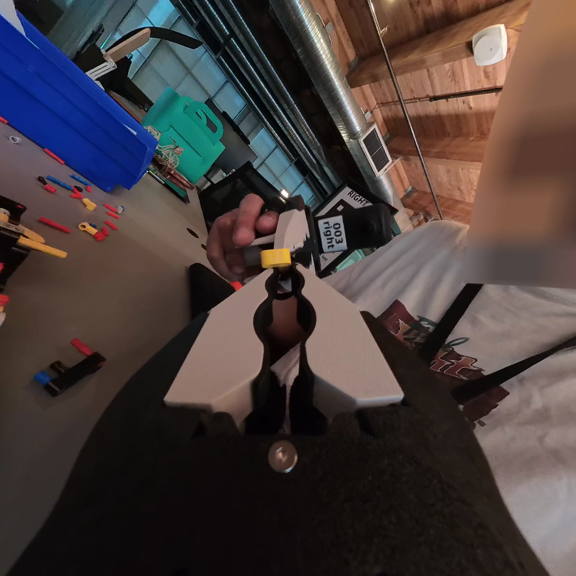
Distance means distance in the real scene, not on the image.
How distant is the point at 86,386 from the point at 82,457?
0.133 m

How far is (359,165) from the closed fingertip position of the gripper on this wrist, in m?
4.697

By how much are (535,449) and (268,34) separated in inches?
238.90

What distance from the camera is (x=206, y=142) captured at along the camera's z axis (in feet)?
3.944

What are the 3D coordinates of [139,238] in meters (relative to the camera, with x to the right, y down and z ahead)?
(-0.221, -0.074, 0.360)

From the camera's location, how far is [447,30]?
2389 millimetres

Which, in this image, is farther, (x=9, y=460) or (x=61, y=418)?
(x=61, y=418)

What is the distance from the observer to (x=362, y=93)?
12.773ft

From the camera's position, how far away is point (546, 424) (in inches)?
7.64

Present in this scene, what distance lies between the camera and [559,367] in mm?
212

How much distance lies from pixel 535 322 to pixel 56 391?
38.9 cm

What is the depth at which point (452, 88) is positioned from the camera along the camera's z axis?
2.877 metres

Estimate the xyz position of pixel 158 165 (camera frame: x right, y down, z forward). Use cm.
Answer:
(-50.7, -48.0, 94.9)

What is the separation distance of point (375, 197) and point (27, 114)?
2.504 feet

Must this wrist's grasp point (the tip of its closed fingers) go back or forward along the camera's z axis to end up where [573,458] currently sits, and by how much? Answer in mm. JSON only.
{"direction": "forward", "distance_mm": 23}

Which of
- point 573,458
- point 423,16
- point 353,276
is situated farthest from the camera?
point 423,16

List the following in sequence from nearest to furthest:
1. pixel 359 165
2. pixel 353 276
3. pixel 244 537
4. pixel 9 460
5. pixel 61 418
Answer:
pixel 244 537 → pixel 9 460 → pixel 61 418 → pixel 353 276 → pixel 359 165

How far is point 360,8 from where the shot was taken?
9.741ft

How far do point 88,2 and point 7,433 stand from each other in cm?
742.0

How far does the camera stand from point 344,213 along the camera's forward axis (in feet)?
0.879

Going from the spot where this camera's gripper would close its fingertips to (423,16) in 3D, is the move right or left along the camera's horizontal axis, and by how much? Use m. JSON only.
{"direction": "right", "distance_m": 1.428}

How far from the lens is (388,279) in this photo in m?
0.360

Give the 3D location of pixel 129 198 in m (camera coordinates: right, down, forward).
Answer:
(-0.293, -0.165, 0.446)

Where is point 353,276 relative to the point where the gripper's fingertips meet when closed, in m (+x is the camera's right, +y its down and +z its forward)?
(0.118, -0.007, 0.283)

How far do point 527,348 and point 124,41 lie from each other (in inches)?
64.55

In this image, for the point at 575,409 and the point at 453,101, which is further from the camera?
the point at 453,101

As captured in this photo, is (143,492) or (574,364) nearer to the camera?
(143,492)
